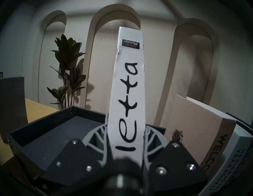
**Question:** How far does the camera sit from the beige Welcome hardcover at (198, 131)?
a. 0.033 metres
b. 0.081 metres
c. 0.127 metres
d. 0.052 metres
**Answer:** c. 0.127 metres

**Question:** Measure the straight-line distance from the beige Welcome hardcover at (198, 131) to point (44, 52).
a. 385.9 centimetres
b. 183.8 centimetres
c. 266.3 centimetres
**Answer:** c. 266.3 centimetres

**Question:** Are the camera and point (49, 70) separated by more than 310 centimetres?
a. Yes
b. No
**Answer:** b. No

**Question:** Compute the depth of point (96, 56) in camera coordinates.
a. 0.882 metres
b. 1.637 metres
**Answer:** b. 1.637 metres

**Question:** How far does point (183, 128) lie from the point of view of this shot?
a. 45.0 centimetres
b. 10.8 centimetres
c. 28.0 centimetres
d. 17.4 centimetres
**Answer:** d. 17.4 centimetres

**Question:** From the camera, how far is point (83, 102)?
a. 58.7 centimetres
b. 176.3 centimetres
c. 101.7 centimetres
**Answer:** b. 176.3 centimetres

